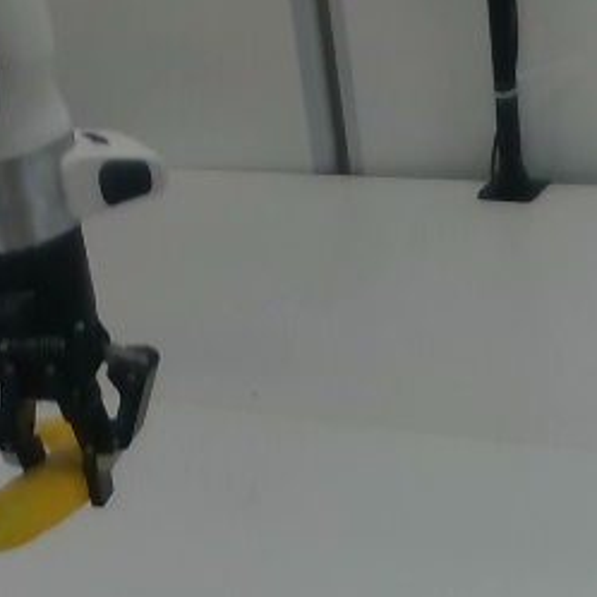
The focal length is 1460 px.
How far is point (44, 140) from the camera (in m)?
0.758
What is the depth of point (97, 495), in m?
0.884
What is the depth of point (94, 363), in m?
0.834
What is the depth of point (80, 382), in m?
0.842
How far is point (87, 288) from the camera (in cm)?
82.4
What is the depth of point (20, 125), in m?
0.746
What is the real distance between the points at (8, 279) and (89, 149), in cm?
8.3
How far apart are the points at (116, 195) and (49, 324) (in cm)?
8.0
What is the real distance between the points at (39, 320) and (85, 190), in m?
0.075
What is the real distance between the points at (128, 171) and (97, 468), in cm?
18.2
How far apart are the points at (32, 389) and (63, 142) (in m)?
0.152
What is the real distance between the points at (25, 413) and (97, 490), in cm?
6.3
